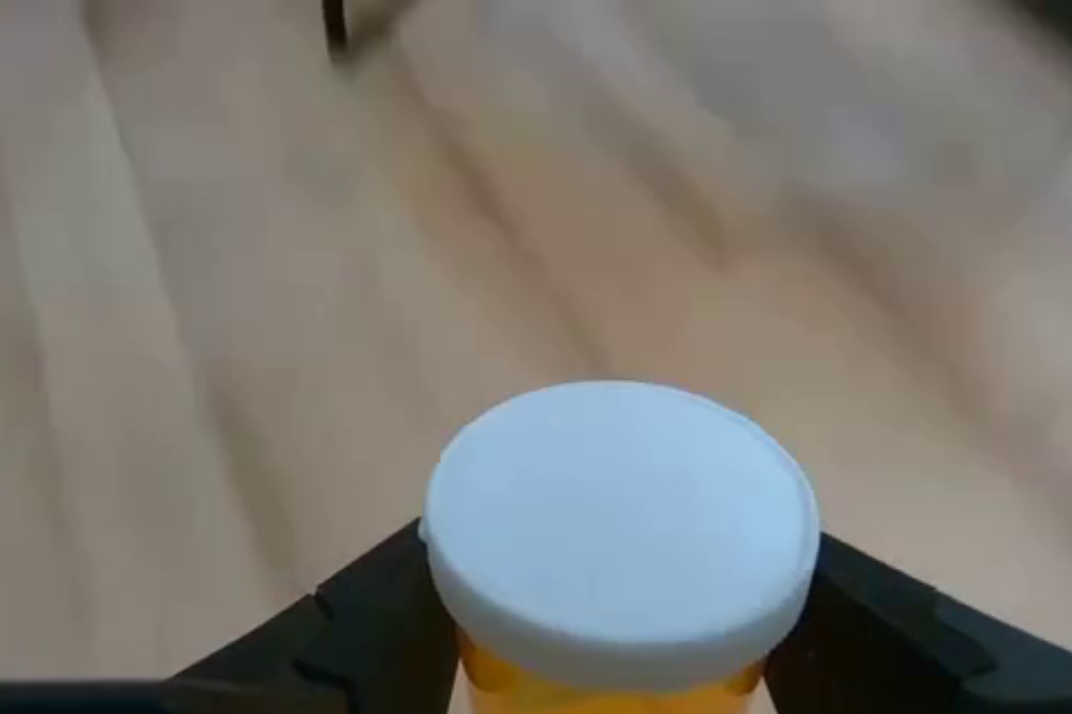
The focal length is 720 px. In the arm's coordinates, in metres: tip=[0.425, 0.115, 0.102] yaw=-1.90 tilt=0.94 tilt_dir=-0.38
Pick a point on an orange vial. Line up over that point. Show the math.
Orange vial: pixel (619, 599)
Spot straight below the gripper: (611, 523)
Offset right in the image ≈ -0.004 m
Offset up in the image ≈ -0.020 m
Image right, in the arm's axes = (cos(yaw), sin(yaw)) = (cos(-1.90), sin(-1.90)) = (-0.323, -0.946)
Image up, in the arm's axes = (-sin(yaw), cos(yaw)) = (0.946, -0.323)
Move = offset right × image right + offset up × image up = -0.004 × (-0.323, -0.946) + (-0.020) × (0.946, -0.323) = (-0.018, 0.010) m
New position = tip + move = (0.425, 0.115) + (-0.018, 0.010) = (0.407, 0.125) m
Length of the move = √((-0.018)² + 0.010²) = 0.021 m
Lined up before the move (within 0.02 m)? 0.021 ≥ 0.02, so no
